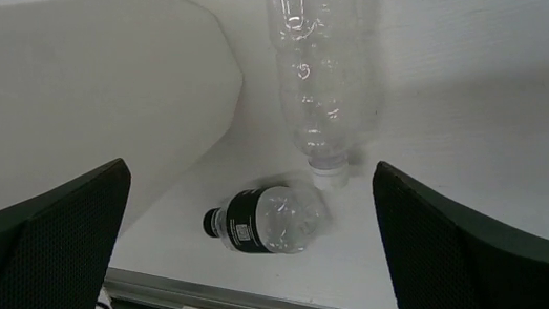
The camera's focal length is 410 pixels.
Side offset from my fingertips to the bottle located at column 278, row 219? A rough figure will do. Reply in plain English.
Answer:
The arm's lateral step to align the jaws with the bottle located at column 278, row 219 is 15 mm right.
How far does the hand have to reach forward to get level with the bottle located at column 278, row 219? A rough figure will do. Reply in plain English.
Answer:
To be level with the bottle located at column 278, row 219, the gripper must still advance 82 mm.
